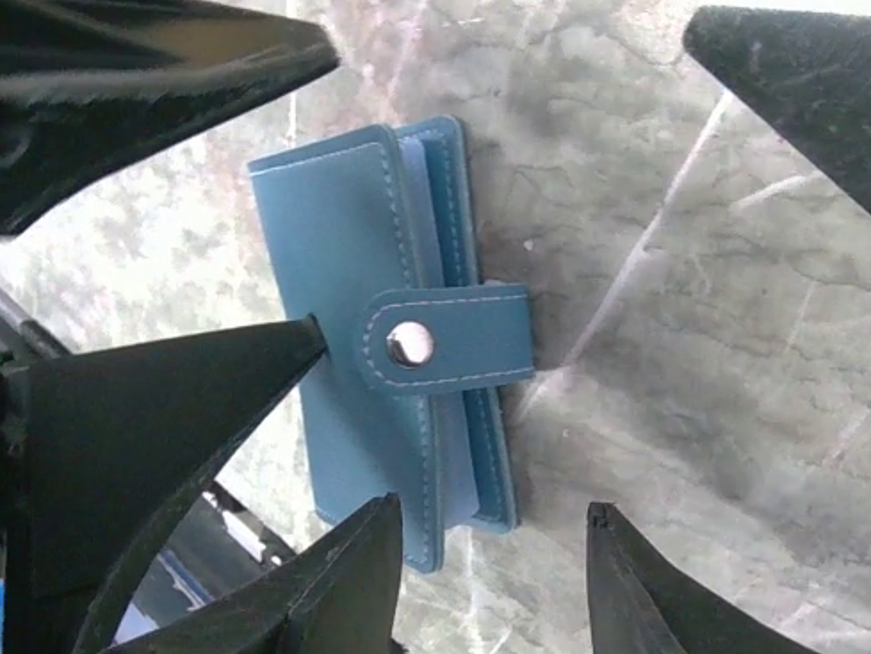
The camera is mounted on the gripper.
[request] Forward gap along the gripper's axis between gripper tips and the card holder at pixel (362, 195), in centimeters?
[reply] 7.0 centimeters.
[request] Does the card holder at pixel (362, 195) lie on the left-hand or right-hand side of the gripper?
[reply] Left.
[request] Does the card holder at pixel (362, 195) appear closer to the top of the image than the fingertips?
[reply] Yes.
